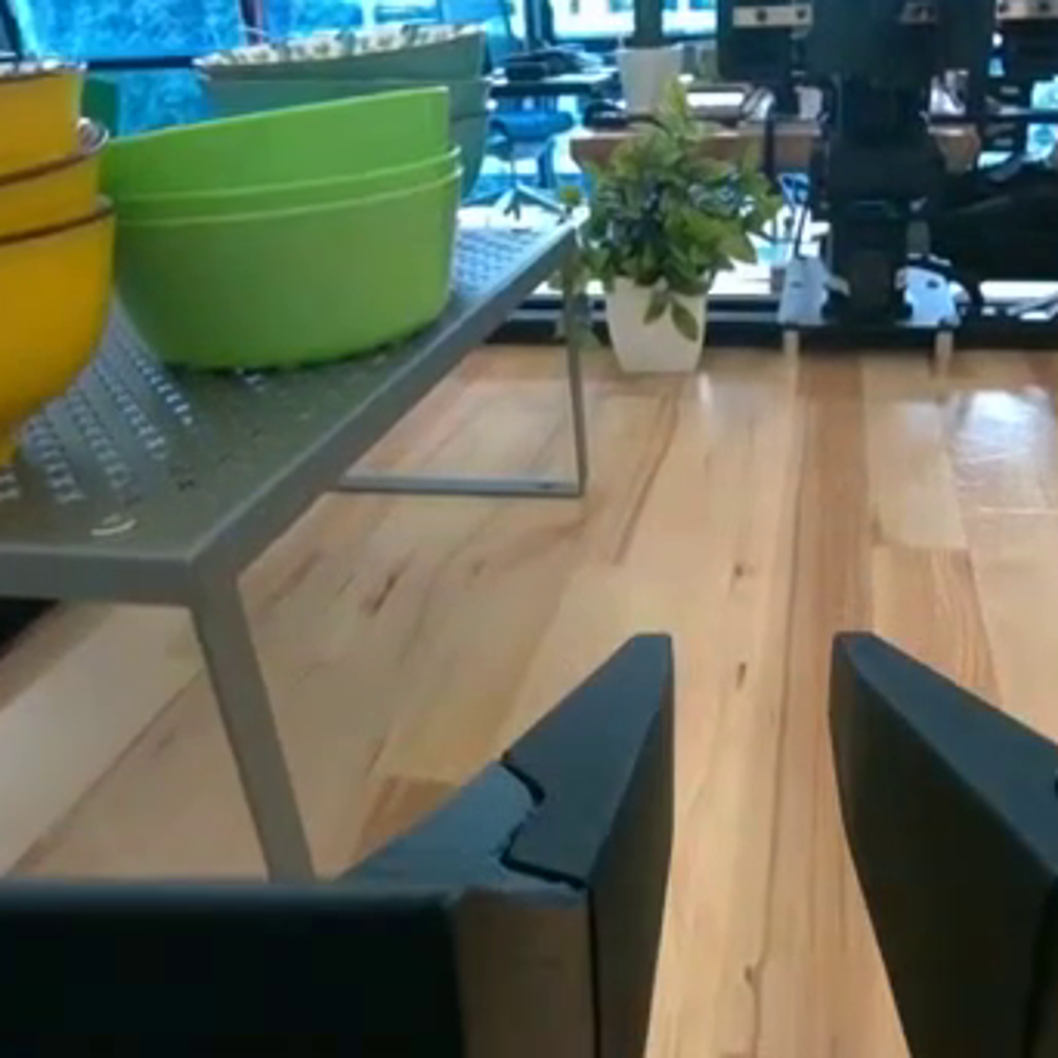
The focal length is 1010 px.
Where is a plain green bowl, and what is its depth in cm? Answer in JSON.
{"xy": [264, 289], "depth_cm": 27.3}
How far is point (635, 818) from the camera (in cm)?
7.3
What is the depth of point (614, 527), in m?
0.489
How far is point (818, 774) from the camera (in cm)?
32.8
